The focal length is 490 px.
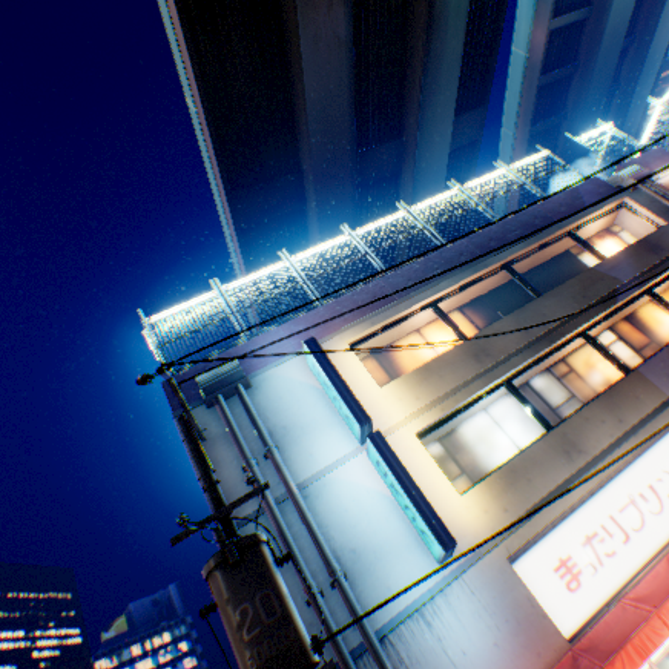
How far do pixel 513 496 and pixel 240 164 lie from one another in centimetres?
2024

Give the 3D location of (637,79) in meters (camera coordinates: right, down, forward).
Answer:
(21.53, -18.14, 31.30)

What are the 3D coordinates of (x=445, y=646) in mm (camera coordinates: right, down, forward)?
(1959, 5300, 8973)

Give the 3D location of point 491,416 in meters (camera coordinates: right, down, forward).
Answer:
(4.03, 2.04, 12.49)

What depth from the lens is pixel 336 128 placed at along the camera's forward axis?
23468mm

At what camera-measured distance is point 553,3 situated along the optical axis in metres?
24.7

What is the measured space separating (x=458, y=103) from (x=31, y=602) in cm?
7866

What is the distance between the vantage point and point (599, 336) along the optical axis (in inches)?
538

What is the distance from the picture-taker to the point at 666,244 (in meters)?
14.3

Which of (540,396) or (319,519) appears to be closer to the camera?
(319,519)

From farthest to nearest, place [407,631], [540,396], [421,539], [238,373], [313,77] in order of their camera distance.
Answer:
[313,77] > [540,396] > [238,373] > [421,539] > [407,631]

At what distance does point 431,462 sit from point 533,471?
2.16 m

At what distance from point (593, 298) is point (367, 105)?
17.5 m

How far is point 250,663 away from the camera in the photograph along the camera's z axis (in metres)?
6.01

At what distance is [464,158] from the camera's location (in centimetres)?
3245

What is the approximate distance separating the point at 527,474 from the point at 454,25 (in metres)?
21.9

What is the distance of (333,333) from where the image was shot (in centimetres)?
1302

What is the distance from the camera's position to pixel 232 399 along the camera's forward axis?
12.1m

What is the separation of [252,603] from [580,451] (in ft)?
25.6

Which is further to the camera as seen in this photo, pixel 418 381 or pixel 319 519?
pixel 418 381

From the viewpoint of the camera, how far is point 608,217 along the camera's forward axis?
16.1 m

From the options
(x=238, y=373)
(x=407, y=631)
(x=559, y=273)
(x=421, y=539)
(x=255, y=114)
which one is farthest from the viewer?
(x=255, y=114)

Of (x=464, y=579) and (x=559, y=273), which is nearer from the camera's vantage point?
(x=464, y=579)
